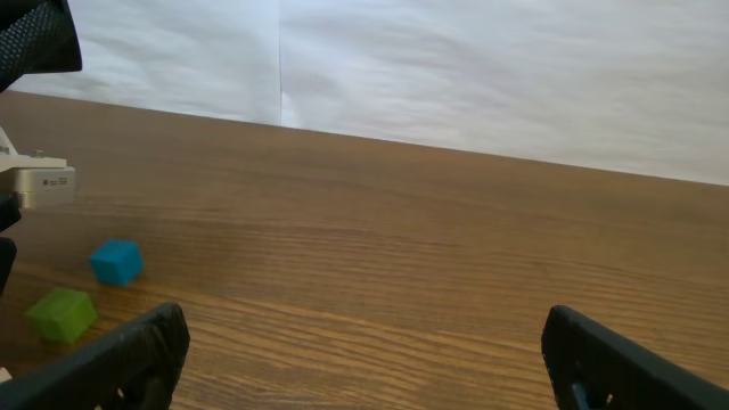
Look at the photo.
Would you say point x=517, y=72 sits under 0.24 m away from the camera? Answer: no
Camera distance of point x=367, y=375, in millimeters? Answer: Close to 269 mm.
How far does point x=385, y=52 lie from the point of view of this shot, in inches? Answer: Approximately 22.0 in.
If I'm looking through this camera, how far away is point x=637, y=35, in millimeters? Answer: It's roughly 494 mm from the lens.
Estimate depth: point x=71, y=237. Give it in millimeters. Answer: 369 mm.
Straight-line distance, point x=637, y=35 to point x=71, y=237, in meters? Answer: Roughly 0.717 m.
